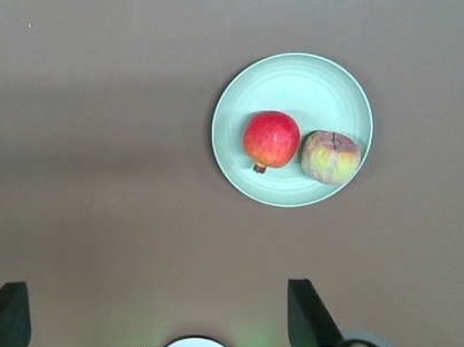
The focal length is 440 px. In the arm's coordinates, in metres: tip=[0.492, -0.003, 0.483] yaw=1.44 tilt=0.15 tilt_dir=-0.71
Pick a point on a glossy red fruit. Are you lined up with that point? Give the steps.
Glossy red fruit: pixel (271, 138)
Going straight down, the gripper lands at: (204, 89)
Gap right in the picture: about 0.090 m
Gap up in the picture: about -0.054 m
Picture right, in the arm's axes = (cos(yaw), sin(yaw)) = (cos(1.44), sin(1.44)) = (0.130, 0.991)
Picture up, in the arm's axes = (-sin(yaw), cos(yaw)) = (-0.991, 0.130)
Move = gap right * picture right + gap up * picture up = 0.090 * (0.130, 0.991) + (-0.054) * (-0.991, 0.130) = (0.065, 0.082) m
Goal = tip + move = (0.492, -0.003) + (0.065, 0.082) = (0.557, 0.079) m
Distance to move = sqrt(0.065^2 + 0.082^2) = 0.105 m
Lined up (within 0.02 m)? 0.105 >= 0.02, so no
